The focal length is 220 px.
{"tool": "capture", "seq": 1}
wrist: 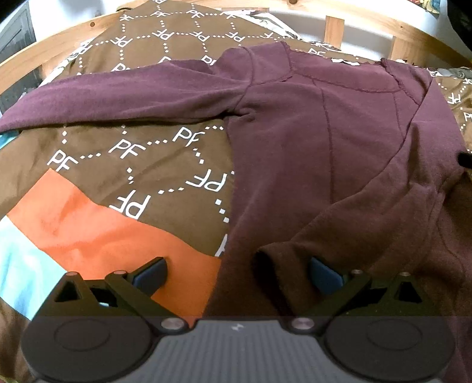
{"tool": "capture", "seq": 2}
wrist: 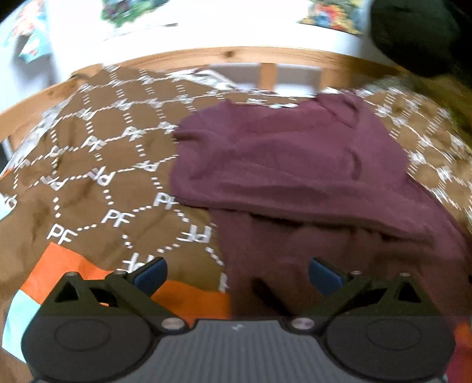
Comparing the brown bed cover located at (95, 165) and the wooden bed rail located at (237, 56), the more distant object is the wooden bed rail.
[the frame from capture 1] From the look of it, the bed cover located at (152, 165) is two hundred fourteen millimetres from the camera.
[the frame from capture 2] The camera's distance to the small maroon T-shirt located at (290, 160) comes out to three hundred forty-four millimetres.
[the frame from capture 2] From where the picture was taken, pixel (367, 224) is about two hundred eleven millimetres away.
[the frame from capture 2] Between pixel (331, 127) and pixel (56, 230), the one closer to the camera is pixel (56, 230).
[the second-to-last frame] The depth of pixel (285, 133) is two hundred thirty-four millimetres.
